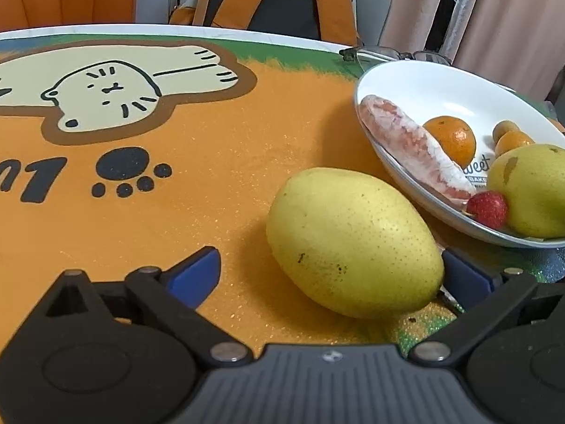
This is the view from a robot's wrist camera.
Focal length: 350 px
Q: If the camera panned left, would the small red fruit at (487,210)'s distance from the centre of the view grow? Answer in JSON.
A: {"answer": "yes"}
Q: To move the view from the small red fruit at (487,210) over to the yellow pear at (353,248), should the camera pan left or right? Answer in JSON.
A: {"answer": "left"}
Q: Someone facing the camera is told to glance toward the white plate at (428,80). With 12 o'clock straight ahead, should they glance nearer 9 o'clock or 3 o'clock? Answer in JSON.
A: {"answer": "9 o'clock"}
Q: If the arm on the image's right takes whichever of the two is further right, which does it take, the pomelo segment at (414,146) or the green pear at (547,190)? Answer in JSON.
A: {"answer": "the green pear"}
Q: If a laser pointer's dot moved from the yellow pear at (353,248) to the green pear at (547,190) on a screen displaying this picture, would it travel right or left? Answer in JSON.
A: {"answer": "right"}
